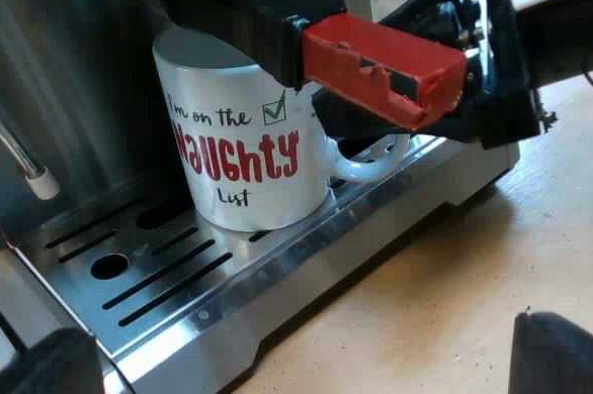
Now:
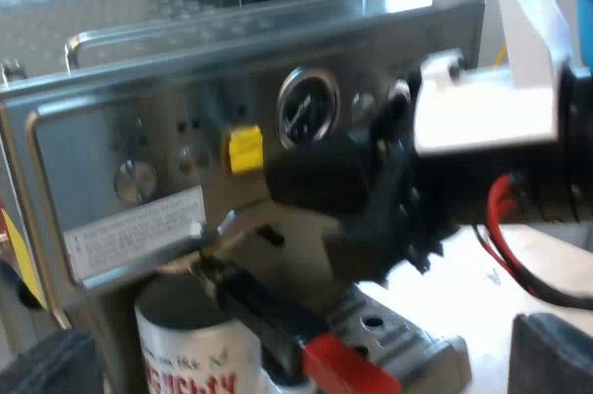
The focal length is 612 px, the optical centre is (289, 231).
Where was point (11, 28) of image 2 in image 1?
out of view
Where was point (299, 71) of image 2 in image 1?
out of view
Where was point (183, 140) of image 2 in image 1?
out of view
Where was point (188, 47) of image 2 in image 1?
out of view
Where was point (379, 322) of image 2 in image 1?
hidden
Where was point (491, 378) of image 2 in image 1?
[538, 158]
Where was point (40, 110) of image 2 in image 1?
out of view
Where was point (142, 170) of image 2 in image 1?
out of view
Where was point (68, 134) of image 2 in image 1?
out of view
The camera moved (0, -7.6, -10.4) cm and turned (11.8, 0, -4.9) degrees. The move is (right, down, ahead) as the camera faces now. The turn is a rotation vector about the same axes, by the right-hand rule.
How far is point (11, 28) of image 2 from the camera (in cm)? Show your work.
Match in image 1: out of view, so can't triangulate
Estimated depth ≈ 32.6 cm
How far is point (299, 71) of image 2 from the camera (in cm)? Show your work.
Match in image 1: out of view, so can't triangulate
Estimated depth ≈ 32.0 cm
